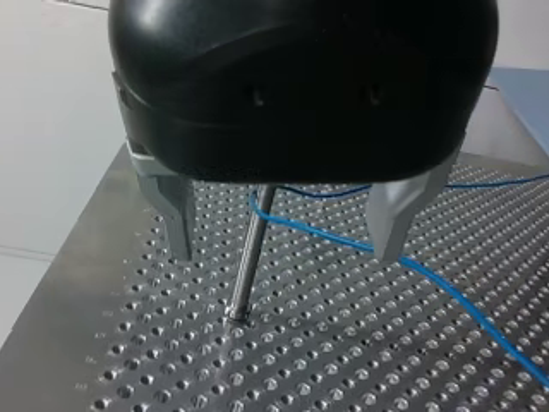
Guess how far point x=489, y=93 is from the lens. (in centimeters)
121.2 centimeters
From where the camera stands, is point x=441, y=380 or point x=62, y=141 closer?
Point x=441, y=380
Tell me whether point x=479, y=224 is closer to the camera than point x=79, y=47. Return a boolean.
True
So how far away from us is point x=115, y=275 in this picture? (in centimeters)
36.0 centimeters
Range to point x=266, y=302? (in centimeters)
37.4 centimeters
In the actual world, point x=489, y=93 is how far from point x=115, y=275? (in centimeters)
108.2 centimeters
